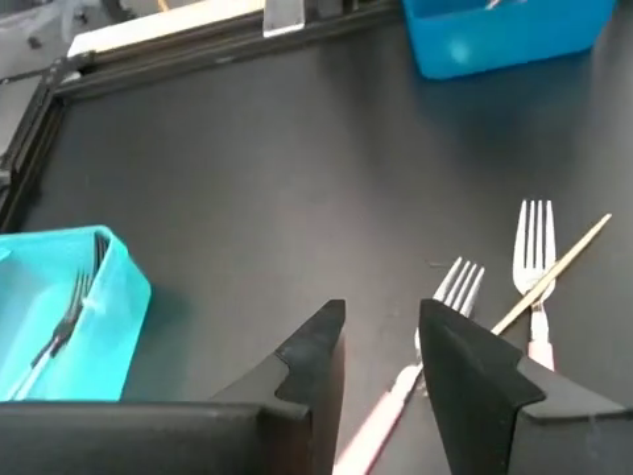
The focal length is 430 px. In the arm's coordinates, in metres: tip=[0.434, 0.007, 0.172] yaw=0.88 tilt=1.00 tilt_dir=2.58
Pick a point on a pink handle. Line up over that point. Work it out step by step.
Pink handle: pixel (359, 455)
Spot straight below the gripper: (419, 451)
Error right in the picture ≈ -0.034 m
Error up in the picture ≈ -0.001 m
Picture right, in the arm's axes = (cos(yaw), sin(yaw)) = (cos(0.88), sin(0.88)) = (0.637, 0.771)
Picture up, in the arm's axes = (-sin(yaw), cos(yaw)) = (-0.771, 0.637)
Move = error right · picture right + error up · picture up = -0.034 · (0.637, 0.771) + (-0.001) · (-0.771, 0.637) = (-0.021, -0.027) m
Target = tip + move = (0.434, 0.007) + (-0.021, -0.027) = (0.413, -0.020) m
Length of the move = √((-0.021)² + (-0.027)²) = 0.034 m
Lined up before moving (within 0.02 m)? 0.034 ≥ 0.02, so no
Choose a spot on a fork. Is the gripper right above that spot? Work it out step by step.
Fork: pixel (532, 261)
Spot straight below the gripper: (419, 451)
Error right in the picture ≈ 0.090 m
Error up in the picture ≈ 0.116 m
Picture right, in the arm's axes = (cos(yaw), sin(yaw)) = (cos(0.88), sin(0.88)) = (0.637, 0.771)
Picture up, in the arm's axes = (-sin(yaw), cos(yaw)) = (-0.771, 0.637)
Move = error right · picture right + error up · picture up = 0.090 · (0.637, 0.771) + 0.116 · (-0.771, 0.637) = (-0.032, 0.143) m
Target = tip + move = (0.434, 0.007) + (-0.032, 0.143) = (0.402, 0.150) m
Length of the move = √((-0.032)² + 0.143²) = 0.147 m
Lined up (within 0.02 m)? 0.147 ≥ 0.02, so no
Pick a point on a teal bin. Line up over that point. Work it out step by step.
Teal bin: pixel (471, 38)
Spot straight below the gripper: (419, 451)
Error right in the picture ≈ 0.085 m
Error up in the picture ≈ 0.327 m
Picture right, in the arm's axes = (cos(yaw), sin(yaw)) = (cos(0.88), sin(0.88)) = (0.637, 0.771)
Picture up, in the arm's axes = (-sin(yaw), cos(yaw)) = (-0.771, 0.637)
Move = error right · picture right + error up · picture up = 0.085 · (0.637, 0.771) + 0.327 · (-0.771, 0.637) = (-0.198, 0.274) m
Target = tip + move = (0.434, 0.007) + (-0.198, 0.274) = (0.236, 0.281) m
Length of the move = √((-0.198)² + 0.274²) = 0.338 m
Lined up before moving (within 0.02 m)? 0.338 ≥ 0.02, so no
